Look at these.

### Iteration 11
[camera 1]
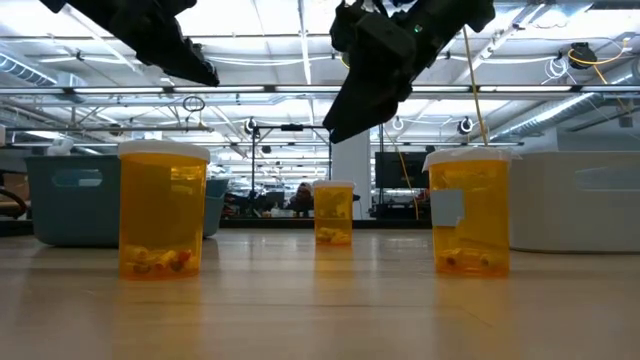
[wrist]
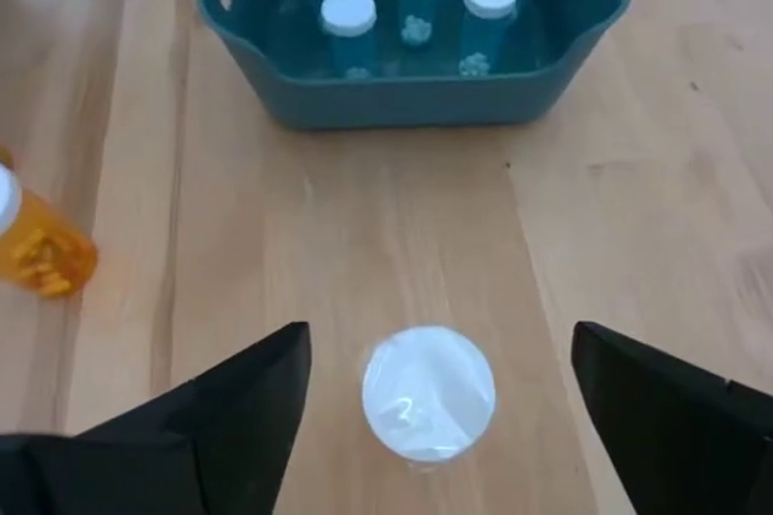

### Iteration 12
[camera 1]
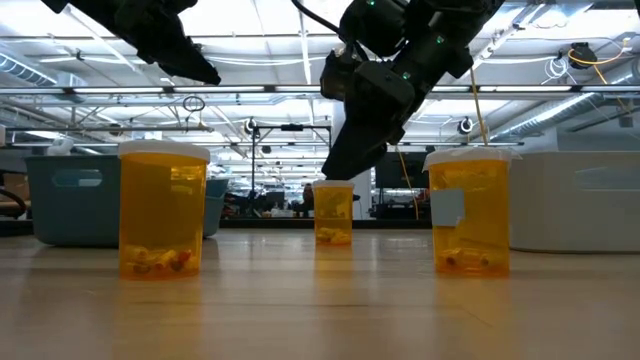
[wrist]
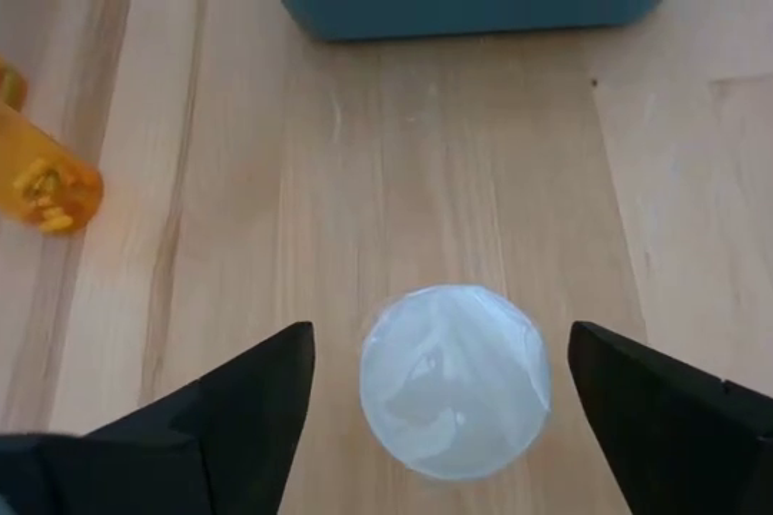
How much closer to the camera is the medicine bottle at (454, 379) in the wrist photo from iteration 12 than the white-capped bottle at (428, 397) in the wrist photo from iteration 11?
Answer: 4.8 cm
